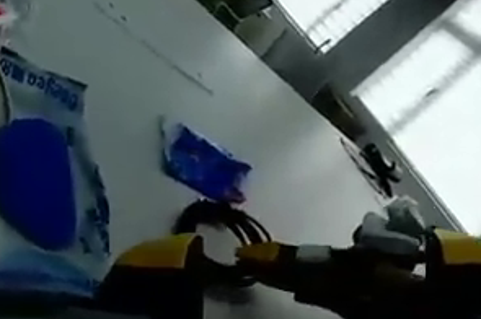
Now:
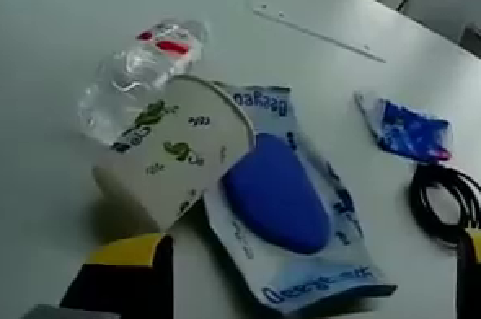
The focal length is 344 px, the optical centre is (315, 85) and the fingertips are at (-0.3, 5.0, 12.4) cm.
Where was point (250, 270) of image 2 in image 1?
out of view
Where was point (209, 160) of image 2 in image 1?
out of view
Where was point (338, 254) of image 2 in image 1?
[75, 259]
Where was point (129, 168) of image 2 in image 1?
out of view
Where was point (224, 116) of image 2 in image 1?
out of view
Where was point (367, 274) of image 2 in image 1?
[95, 287]
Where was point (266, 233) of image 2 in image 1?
[6, 212]
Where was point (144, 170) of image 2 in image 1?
out of view
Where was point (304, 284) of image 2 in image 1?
[24, 272]
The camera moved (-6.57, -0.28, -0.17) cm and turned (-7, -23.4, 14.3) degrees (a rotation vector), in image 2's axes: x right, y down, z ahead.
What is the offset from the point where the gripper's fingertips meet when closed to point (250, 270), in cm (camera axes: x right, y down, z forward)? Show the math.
Same point in image 1: out of view, so can't triangulate
Depth by eye ≈ 17.4 cm
Right of the camera ≈ -3.7 cm
Down from the camera ≈ 10.6 cm
From the fingertips = (right, down, depth) − fingertips = (-3.7, 10.6, 17.4) − (-0.3, 5.0, 12.4) = (-3.4, 5.6, 5.0) cm
Would closing now pinch that exact spot? no
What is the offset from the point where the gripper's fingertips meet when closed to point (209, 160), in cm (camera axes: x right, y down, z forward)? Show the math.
Same point in image 1: out of view, so can't triangulate
Depth by eye ≈ 17.6 cm
Right of the camera ≈ -5.7 cm
Down from the camera ≈ 4.1 cm
From the fingertips = (right, down, depth) − fingertips = (-5.7, 4.1, 17.6) − (-0.3, 5.0, 12.4) = (-5.4, -0.9, 5.2) cm
Would closing now pinch that exact spot? no
